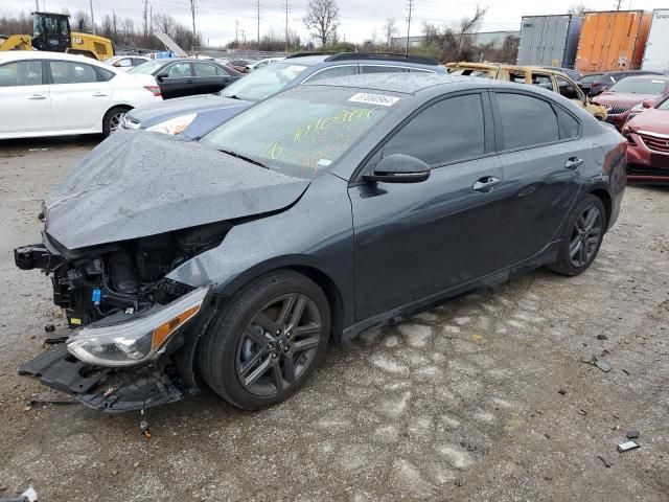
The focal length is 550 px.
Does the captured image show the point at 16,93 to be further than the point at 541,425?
Yes

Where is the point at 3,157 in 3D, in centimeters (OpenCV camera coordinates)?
(-543, -154, 902)

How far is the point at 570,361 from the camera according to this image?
3465 mm

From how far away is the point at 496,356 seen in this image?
3484 mm

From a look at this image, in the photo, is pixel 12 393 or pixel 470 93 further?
pixel 470 93

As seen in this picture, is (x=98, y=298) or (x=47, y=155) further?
(x=47, y=155)

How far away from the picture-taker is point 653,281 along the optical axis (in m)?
4.75

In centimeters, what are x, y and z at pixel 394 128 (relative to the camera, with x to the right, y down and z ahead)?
(35, -71, 317)

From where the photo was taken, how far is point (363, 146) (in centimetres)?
308

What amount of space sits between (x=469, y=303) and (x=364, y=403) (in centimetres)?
156

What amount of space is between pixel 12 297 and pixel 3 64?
6750mm

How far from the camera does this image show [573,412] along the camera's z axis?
9.70 feet

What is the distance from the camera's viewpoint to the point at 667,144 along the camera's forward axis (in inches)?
301

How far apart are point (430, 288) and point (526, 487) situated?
1324 mm

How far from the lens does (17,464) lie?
2457mm

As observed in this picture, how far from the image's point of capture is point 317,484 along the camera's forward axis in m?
2.41

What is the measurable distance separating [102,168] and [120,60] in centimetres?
1940

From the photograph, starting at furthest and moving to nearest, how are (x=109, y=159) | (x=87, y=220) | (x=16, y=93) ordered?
(x=16, y=93) > (x=109, y=159) > (x=87, y=220)

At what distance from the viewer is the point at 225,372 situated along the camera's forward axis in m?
2.60

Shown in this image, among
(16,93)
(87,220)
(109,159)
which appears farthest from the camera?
(16,93)

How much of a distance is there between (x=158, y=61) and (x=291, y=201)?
11256 mm

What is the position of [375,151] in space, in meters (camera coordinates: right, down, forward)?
(0.23, -0.56, 3.08)

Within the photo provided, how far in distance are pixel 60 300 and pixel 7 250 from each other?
264 cm
